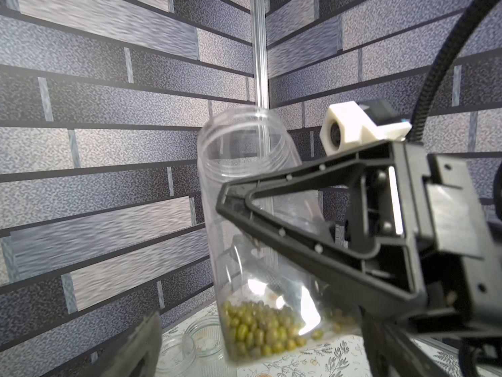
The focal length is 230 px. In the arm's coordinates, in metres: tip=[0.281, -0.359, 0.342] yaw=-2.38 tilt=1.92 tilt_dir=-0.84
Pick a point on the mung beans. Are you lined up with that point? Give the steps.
Mung beans: pixel (261, 329)
Spot straight below the gripper: (259, 317)
Offset right in the image ≈ 0.000 m
Offset up in the image ≈ -0.011 m
Image right, in the arm's axes = (cos(yaw), sin(yaw)) = (cos(-2.38), sin(-2.38)) = (-0.724, -0.690)
Image up, in the arm's axes = (-sin(yaw), cos(yaw)) = (0.690, -0.724)
Move = offset right × image right + offset up × image up = 0.000 × (-0.724, -0.690) + (-0.011) × (0.690, -0.724) = (-0.008, 0.008) m
New position = tip + move = (0.281, -0.359) + (-0.008, 0.008) = (0.273, -0.351) m
Distance to move = √((-0.008)² + 0.008²) = 0.011 m
Lined up (within 0.02 m)? 0.011 < 0.02, so yes
